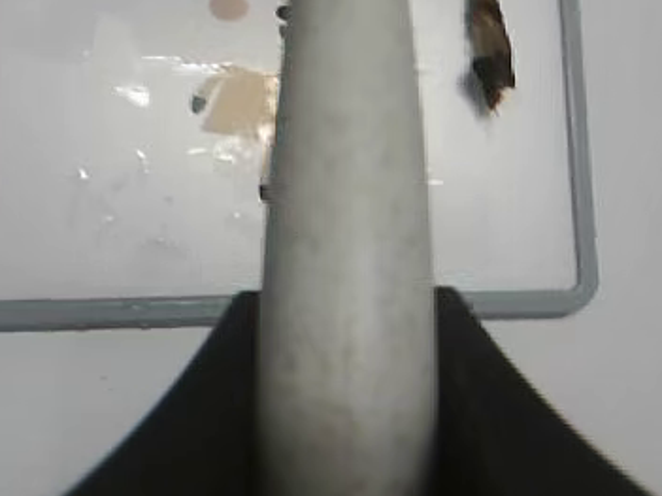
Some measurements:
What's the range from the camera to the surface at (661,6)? About 34.5 cm.
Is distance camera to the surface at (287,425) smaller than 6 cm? No.
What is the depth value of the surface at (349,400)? About 9.0 cm.
